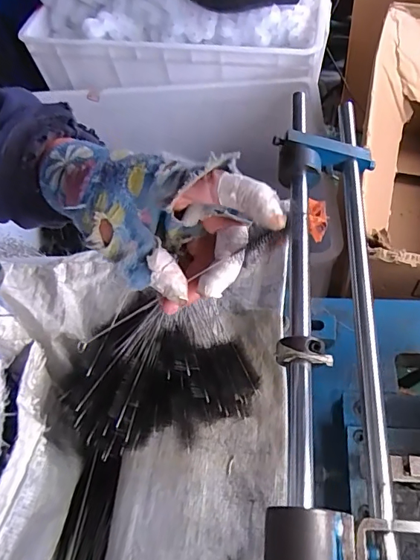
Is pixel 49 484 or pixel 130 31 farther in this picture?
pixel 130 31

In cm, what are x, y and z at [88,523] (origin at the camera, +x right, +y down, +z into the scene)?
(-9.9, 19.9, 42.7)

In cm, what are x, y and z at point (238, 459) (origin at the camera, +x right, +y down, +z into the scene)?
(2.5, 14.6, 40.3)

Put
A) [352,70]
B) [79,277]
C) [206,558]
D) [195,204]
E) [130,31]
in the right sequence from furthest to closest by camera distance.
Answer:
[352,70] → [130,31] → [79,277] → [206,558] → [195,204]

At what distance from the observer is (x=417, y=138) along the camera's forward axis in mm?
890

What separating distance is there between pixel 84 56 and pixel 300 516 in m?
0.921

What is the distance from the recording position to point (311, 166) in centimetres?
38.9

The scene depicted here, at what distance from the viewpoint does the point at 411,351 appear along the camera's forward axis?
1.398 ft

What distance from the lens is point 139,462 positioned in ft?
1.349

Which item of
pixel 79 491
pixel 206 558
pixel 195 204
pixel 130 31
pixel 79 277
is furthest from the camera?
pixel 130 31

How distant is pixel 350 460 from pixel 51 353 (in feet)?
0.898

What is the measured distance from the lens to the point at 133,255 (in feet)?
0.828

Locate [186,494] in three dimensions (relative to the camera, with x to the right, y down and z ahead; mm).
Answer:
(-17, 169, 399)

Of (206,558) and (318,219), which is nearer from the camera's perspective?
(206,558)

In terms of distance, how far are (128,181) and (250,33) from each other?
0.785m

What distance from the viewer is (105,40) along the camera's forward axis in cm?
88.4

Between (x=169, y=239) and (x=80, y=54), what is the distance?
2.637 feet

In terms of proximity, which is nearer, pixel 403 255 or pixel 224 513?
pixel 224 513

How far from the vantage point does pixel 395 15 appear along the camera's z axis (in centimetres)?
72.2

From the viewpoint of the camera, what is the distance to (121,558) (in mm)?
378

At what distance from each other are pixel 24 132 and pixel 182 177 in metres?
0.134

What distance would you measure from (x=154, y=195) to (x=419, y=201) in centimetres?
77.4

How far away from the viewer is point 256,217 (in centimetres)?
22.0
